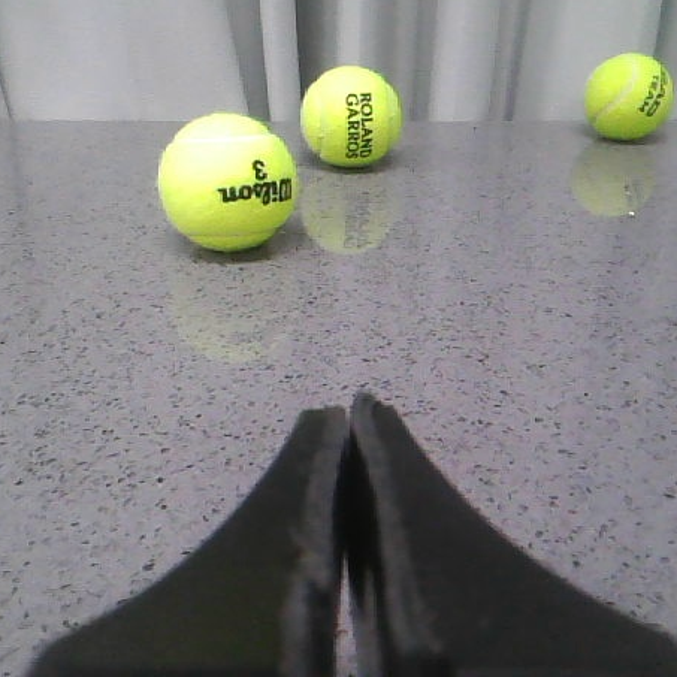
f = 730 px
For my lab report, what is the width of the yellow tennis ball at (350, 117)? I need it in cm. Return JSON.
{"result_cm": 6.7}
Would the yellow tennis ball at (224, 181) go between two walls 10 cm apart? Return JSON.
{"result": true}
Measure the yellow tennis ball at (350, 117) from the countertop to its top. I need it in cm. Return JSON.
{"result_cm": 6.2}
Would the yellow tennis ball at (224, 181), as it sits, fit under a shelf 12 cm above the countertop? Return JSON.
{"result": true}
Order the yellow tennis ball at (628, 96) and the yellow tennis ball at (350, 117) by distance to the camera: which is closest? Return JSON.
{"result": "yellow tennis ball at (350, 117)"}
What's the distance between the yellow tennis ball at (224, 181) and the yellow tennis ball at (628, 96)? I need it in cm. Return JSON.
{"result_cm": 35.2}
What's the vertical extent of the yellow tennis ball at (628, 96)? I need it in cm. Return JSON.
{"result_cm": 6.0}
